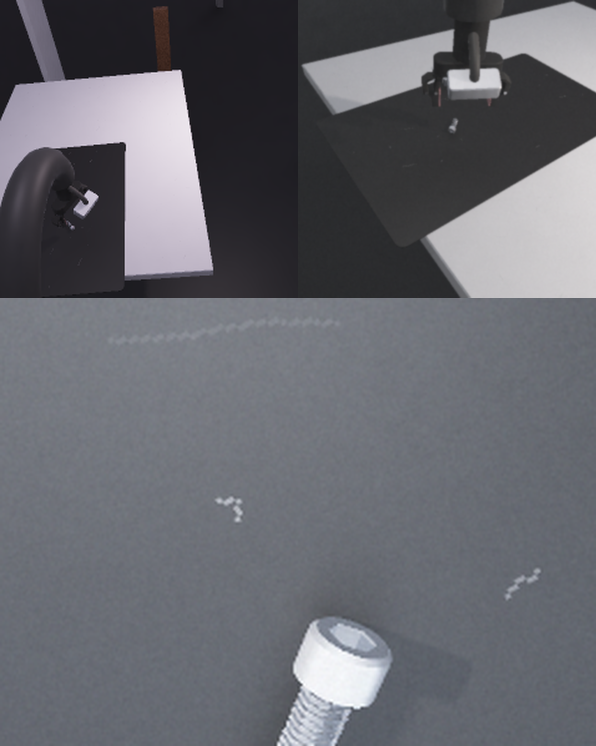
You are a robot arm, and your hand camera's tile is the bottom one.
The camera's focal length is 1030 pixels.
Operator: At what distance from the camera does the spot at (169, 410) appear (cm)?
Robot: Looks like 14.0 centimetres.
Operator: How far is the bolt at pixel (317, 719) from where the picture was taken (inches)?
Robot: 5.8 inches.
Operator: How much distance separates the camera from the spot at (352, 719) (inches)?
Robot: About 6.2 inches.
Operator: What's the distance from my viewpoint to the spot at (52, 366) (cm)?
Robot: Somewhere near 13.7 centimetres.
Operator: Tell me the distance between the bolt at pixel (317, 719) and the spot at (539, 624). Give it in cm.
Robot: About 3.5 centimetres, straight-line.
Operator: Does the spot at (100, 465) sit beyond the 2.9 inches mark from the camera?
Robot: yes
